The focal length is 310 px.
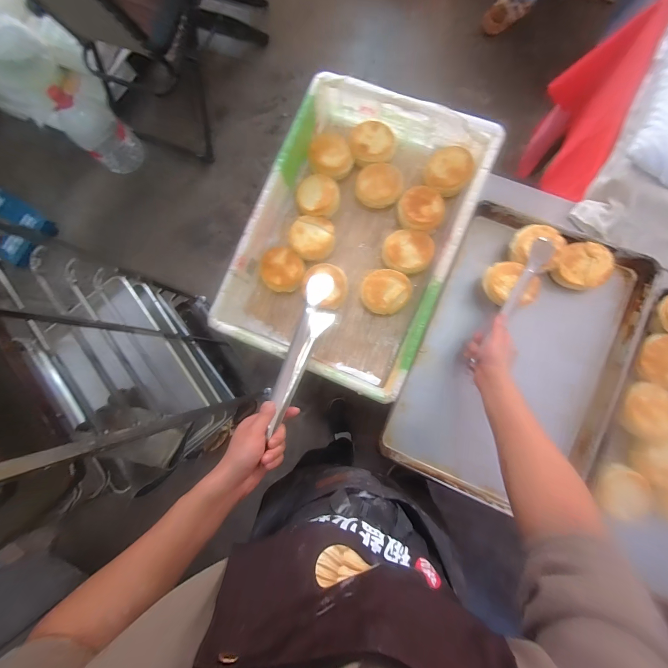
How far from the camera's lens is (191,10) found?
130.5cm

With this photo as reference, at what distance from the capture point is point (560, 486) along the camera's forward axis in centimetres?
41.3

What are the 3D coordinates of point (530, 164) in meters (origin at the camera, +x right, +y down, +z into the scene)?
(0.906, -0.780, 1.442)

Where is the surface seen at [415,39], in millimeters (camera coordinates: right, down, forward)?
(434, -1566, 1667)

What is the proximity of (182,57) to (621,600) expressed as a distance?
202.7cm

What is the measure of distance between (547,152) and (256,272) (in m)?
1.44

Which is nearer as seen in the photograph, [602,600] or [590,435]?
[602,600]

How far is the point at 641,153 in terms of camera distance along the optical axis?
633 mm

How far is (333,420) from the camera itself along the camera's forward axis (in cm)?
154.4

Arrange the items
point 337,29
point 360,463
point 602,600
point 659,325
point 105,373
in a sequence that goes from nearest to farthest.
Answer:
point 602,600, point 659,325, point 105,373, point 360,463, point 337,29

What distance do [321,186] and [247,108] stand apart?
4.212ft

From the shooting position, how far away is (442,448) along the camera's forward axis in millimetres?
762

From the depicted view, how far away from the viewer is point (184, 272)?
177.5cm

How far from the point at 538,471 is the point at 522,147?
62.37 inches

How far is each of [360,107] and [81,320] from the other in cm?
84.4

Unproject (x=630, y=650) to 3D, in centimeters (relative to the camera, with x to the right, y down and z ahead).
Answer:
(23.0, 24.6, 24.3)

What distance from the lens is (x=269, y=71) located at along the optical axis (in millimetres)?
1612

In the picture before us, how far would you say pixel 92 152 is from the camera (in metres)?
1.54

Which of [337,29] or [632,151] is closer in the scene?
[632,151]

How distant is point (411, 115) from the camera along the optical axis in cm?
67.2

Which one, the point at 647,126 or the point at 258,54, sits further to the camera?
the point at 258,54

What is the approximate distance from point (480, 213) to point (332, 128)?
0.40 m

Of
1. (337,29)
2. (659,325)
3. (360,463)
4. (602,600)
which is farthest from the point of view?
(337,29)
